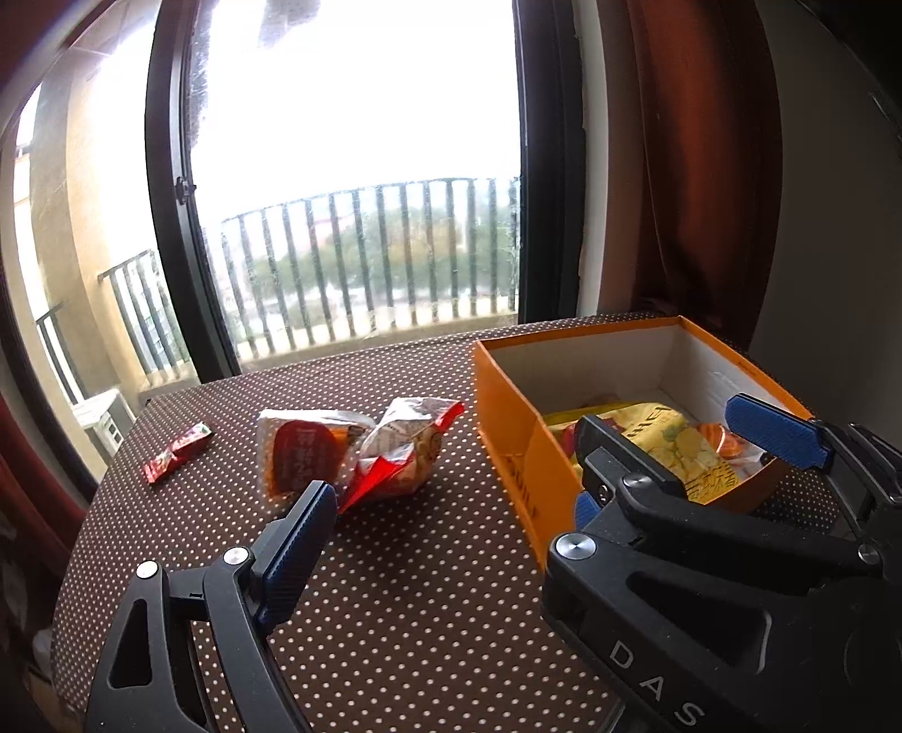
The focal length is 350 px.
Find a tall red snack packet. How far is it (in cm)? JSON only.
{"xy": [399, 454], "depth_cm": 28.2}
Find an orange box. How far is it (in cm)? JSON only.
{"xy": [671, 362], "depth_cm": 38.8}
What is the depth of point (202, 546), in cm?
25.4
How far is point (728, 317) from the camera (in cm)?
53.3
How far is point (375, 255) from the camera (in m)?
0.682
